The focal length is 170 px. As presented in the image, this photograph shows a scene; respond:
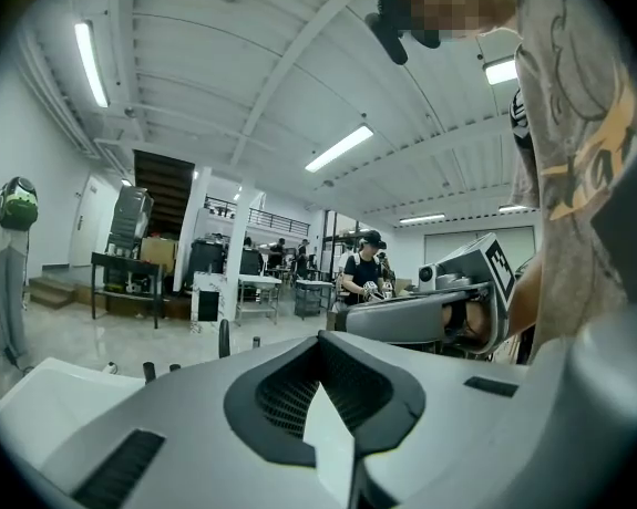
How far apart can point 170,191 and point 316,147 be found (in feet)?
10.250

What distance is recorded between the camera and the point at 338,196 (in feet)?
12.637

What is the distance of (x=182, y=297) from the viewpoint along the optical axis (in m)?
2.255

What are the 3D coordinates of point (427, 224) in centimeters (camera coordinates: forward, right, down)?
(463.5, 338.9, -92.6)

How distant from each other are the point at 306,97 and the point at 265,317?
11.294 feet

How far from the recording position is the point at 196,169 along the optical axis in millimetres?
2573

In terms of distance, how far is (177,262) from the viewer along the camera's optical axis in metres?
2.280

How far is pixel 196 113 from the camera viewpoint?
58.31 inches

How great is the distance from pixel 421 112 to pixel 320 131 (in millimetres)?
1257

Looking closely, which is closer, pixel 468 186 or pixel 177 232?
pixel 468 186

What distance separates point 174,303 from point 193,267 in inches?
27.08

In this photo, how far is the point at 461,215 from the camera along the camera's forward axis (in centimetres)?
367.2

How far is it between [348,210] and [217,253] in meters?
3.206

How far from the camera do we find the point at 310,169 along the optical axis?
2.305m

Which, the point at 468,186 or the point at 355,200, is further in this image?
the point at 355,200

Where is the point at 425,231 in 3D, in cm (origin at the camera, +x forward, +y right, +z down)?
(465.1, 334.0, -68.2)

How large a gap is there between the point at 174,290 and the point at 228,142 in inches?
99.91

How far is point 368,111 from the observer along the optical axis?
4.810 feet

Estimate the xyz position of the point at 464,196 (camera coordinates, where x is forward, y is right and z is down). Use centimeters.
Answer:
(267.2, 301.4, -116.7)

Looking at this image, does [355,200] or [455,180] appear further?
[355,200]

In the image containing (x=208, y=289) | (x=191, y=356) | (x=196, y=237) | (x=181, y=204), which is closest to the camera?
(x=191, y=356)

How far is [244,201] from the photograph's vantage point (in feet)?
8.932

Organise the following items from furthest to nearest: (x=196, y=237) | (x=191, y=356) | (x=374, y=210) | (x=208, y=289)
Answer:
(x=374, y=210) → (x=196, y=237) → (x=208, y=289) → (x=191, y=356)
